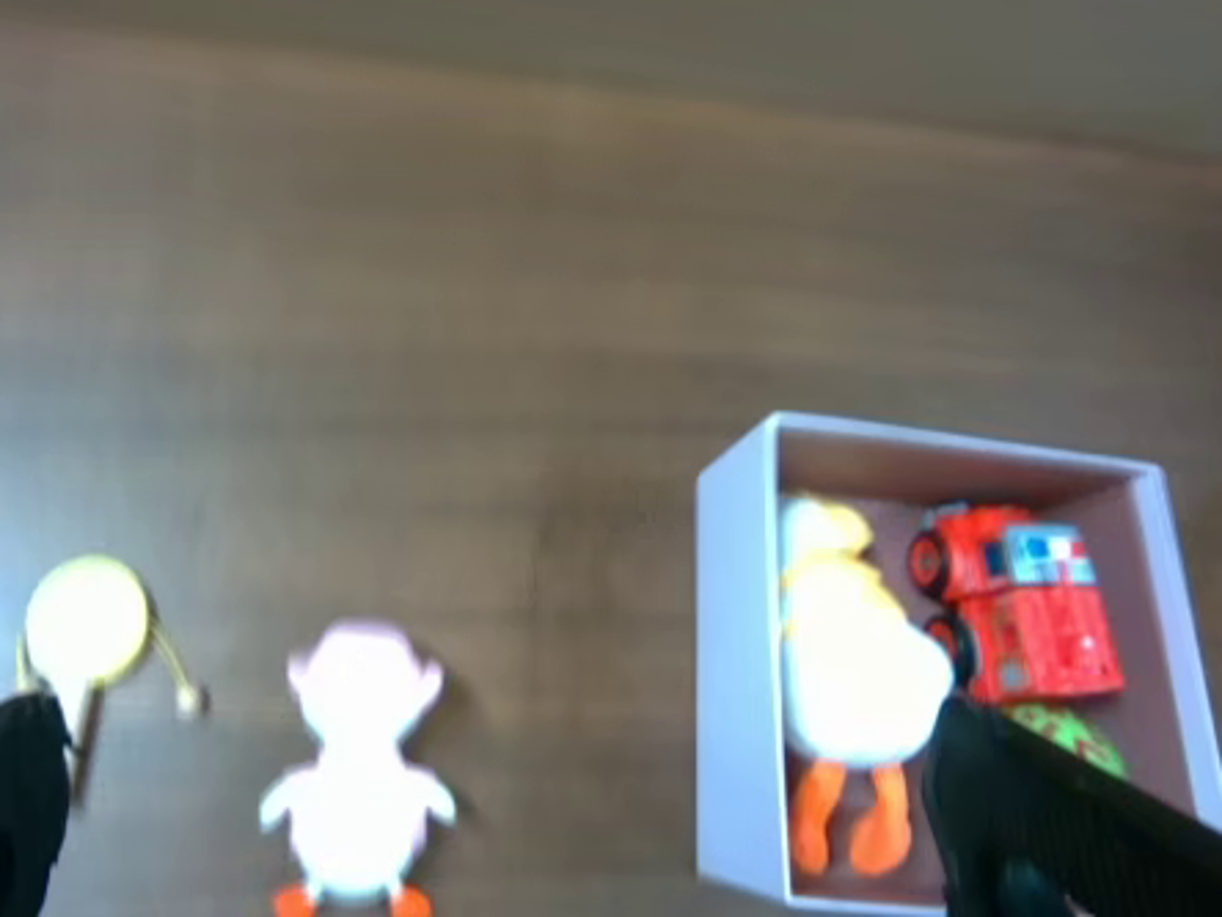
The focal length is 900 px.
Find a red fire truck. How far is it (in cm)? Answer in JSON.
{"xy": [1000, 563], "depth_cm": 40.9}
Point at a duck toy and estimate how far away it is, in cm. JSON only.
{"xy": [356, 797], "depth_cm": 35.8}
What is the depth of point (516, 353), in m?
0.48
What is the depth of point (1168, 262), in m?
0.57
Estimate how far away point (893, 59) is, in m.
0.53
